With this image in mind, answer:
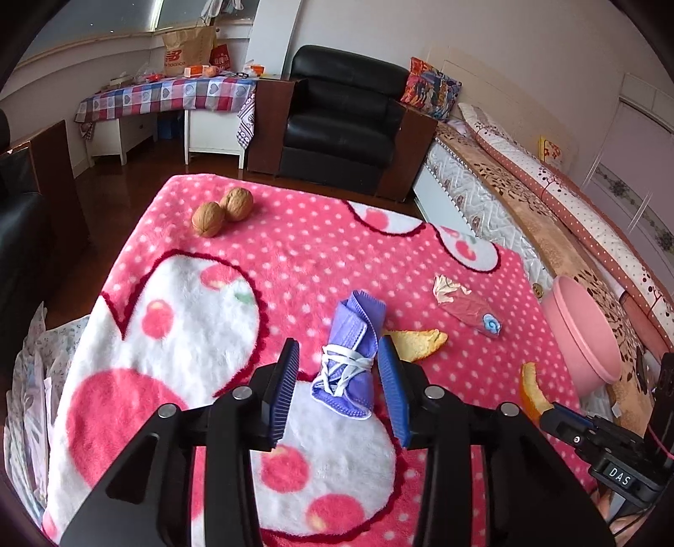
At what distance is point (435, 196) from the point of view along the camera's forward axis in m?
1.129

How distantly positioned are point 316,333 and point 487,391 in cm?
16.3

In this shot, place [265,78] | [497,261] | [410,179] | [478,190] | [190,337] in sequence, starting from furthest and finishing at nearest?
[410,179], [265,78], [478,190], [497,261], [190,337]

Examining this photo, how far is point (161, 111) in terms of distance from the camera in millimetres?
942

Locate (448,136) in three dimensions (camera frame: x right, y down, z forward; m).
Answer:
(0.560, -0.713, 1.090)

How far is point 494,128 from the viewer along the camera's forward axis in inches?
44.65

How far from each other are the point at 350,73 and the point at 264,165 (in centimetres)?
84.3

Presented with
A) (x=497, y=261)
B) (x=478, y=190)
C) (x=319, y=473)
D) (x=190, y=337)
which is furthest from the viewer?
(x=478, y=190)

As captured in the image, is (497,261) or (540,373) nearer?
(540,373)

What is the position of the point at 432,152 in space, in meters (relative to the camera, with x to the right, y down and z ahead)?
(0.489, -0.649, 1.177)

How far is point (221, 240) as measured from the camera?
0.756 feet

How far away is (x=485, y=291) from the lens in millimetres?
284

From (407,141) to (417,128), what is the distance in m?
0.090

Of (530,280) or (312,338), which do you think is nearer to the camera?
(312,338)

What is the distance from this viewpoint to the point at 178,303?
0.566 feet

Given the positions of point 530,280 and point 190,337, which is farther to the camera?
point 530,280

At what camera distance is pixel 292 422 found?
0.469ft

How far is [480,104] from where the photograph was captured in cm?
138.0

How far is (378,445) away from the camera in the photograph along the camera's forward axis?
0.144 m

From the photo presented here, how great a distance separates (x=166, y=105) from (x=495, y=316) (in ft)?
5.243

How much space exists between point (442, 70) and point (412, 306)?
1870mm

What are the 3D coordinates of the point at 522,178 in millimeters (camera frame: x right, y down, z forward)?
(780, -421, 836)

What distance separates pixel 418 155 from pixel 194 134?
1236 mm
